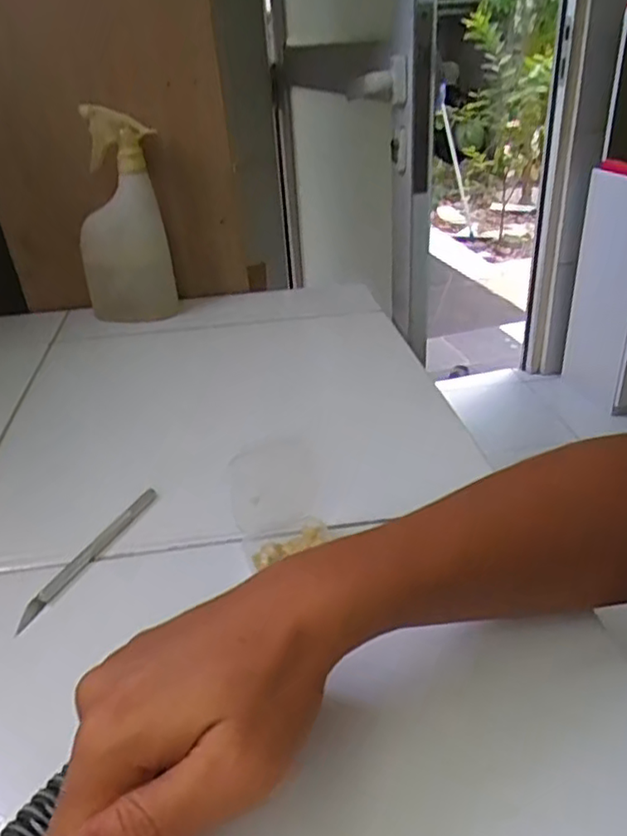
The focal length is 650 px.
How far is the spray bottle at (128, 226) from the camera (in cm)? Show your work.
Endpoints: (107, 107), (135, 321)
Actual size ≈ 25.5 cm
Apparent size = √((135 - 107)² + (321 - 107)²) = 216 px
Distance from the camera = focal length · actual size / apparent size = 650 · 25.5 / 216 = 76.7 cm
